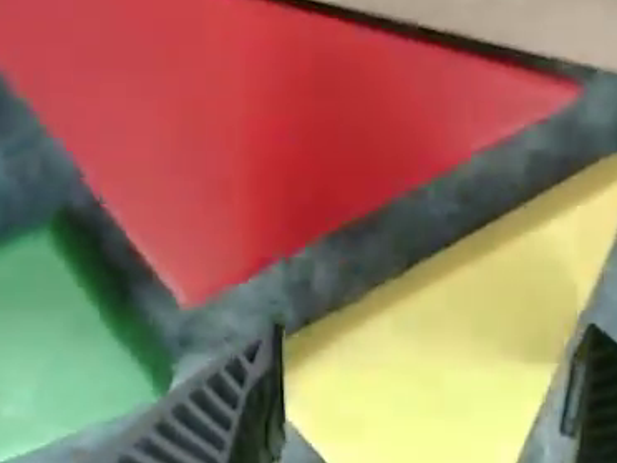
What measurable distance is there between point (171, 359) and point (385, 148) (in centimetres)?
5.8

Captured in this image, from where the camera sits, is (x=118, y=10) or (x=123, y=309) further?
(x=123, y=309)

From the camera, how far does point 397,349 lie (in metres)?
0.119

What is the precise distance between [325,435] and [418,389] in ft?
0.061

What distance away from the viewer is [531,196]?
122mm

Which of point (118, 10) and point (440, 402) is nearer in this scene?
point (118, 10)

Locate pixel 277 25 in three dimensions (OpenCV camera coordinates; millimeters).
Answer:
(-4, -28, 102)

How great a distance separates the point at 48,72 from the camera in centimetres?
10.7

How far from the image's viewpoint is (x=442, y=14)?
101 mm

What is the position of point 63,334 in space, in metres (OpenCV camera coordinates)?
(-0.039, 0.017, 0.123)

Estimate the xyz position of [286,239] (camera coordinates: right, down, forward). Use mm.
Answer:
(-3, 1, 115)

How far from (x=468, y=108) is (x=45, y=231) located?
0.216 ft

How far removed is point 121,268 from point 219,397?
34 millimetres

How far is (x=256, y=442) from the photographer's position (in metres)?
0.103

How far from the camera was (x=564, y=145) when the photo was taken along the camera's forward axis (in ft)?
0.386

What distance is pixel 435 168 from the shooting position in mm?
109

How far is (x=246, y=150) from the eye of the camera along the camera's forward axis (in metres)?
0.110

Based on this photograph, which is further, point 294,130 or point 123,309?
point 123,309

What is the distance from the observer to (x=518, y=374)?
0.120 metres
